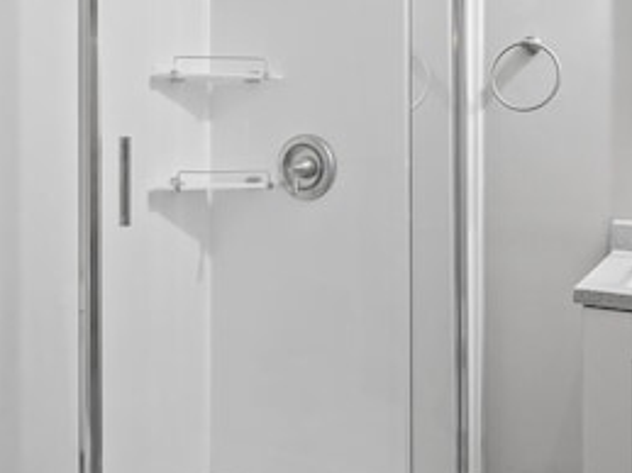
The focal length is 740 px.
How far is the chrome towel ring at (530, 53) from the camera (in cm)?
189.8
